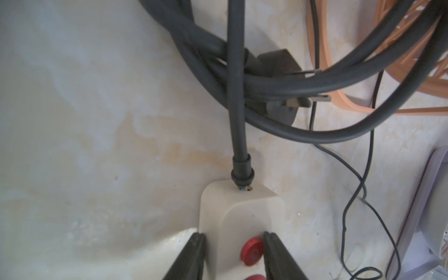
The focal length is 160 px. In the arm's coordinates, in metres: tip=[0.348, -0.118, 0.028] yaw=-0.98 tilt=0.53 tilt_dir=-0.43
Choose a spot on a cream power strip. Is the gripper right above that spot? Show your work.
Cream power strip: at (238, 218)
Where the gripper would land: (229, 237)
Gap right in the picture ≈ -0.001 m
Gap up in the picture ≈ 0.019 m
Picture right, in the arm's axes = (cos(yaw), sin(yaw)) = (cos(-0.98), sin(-0.98)) = (0.557, -0.830)
Picture up, in the arm's axes = (-sin(yaw), cos(yaw)) = (0.830, 0.557)
Move = gap right · picture right + gap up · picture up = -0.001 · (0.557, -0.830) + 0.019 · (0.830, 0.557) = (0.015, 0.011) m
New position = tip + move = (0.348, -0.118) + (0.015, 0.011) = (0.363, -0.107) m
Length of the move = √(0.015² + 0.011²) = 0.019 m
Lined up (within 0.02 m)? 0.019 < 0.02, so yes
